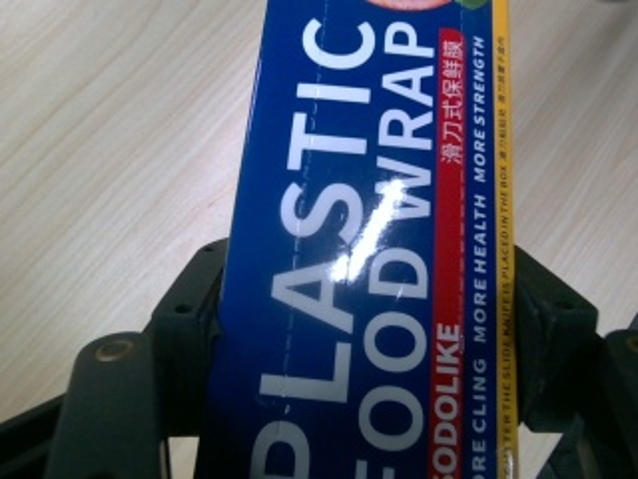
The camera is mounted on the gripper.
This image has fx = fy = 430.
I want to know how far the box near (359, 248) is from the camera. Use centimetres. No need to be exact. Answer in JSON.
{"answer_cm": 8}
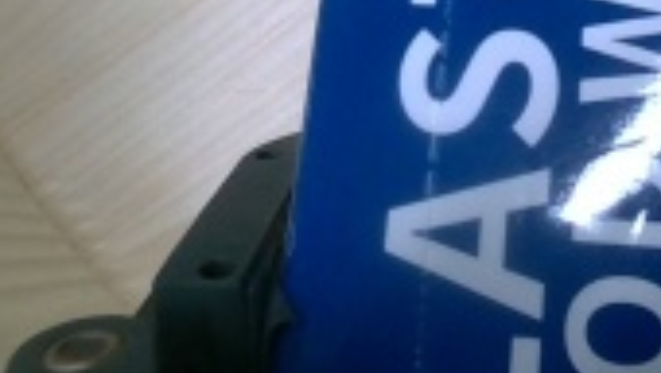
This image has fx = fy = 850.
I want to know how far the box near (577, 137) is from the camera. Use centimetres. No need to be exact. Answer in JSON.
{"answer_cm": 8}
